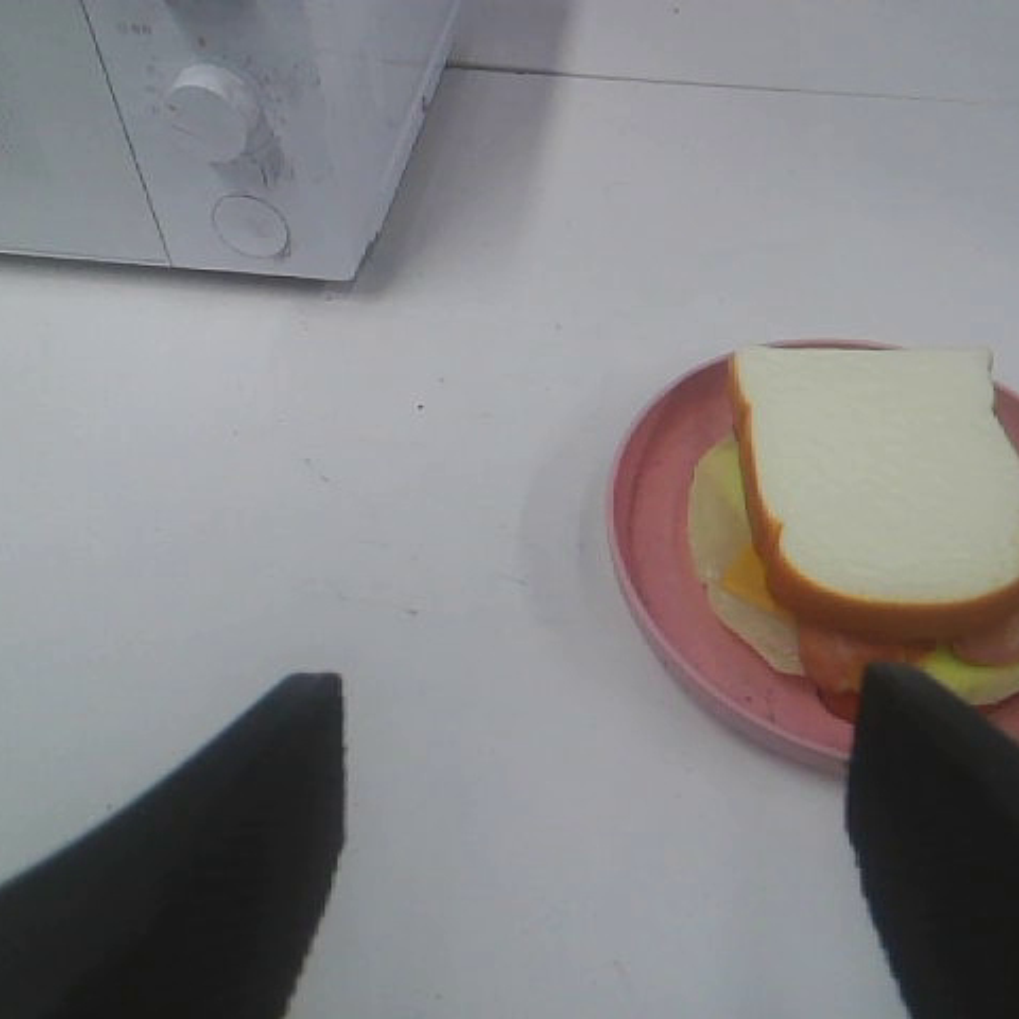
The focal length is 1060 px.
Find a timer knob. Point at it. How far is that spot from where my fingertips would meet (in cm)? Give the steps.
Where the fingertips would meet: pixel (598, 745), depth: about 12.0 cm
Timer knob: pixel (217, 115), depth: about 44.0 cm
Ahead = object depth - fingertip depth = 44.0 - 12.0 = 32.0 cm
Right of the fingertips: about -15.6 cm
Down from the fingertips: about -17.7 cm
Straight-line distance = sqrt(ahead^2 + right^2 + down^2) = sqrt(32.0^2 + (-15.6)^2 + (-17.7)^2) = 39.8 cm
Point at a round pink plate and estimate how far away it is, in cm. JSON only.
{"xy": [773, 705], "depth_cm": 39.1}
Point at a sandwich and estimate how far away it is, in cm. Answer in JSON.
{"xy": [862, 525], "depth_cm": 38.6}
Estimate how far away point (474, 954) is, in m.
0.340
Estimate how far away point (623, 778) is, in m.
0.380
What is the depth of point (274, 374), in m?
0.505
